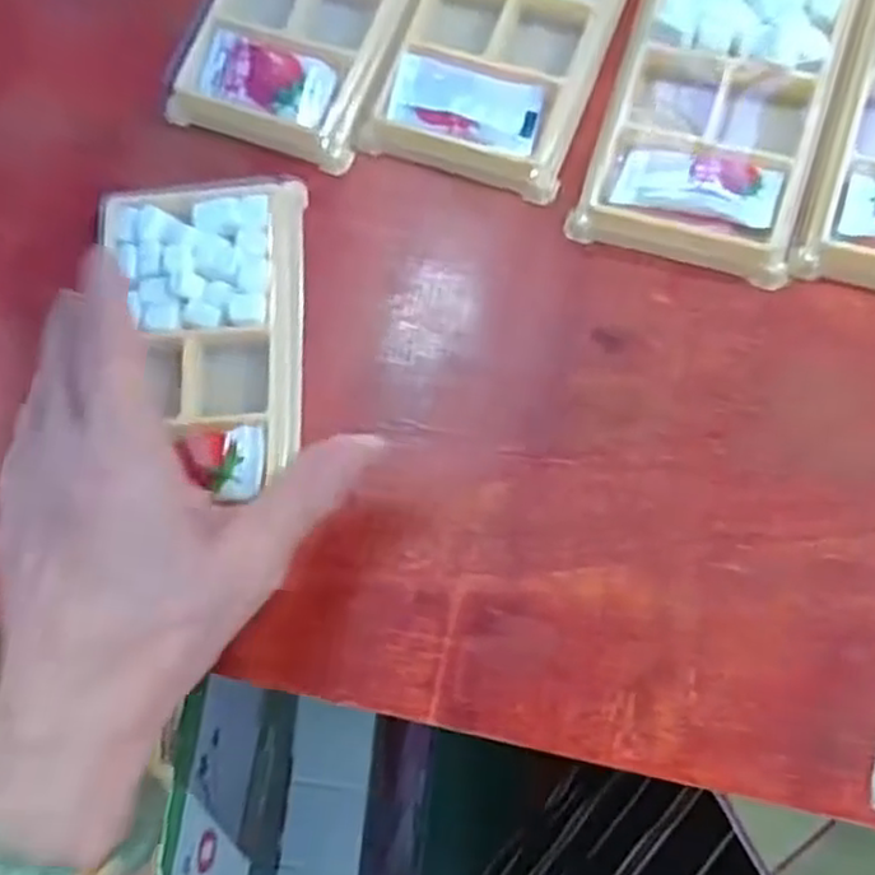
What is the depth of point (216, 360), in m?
0.304
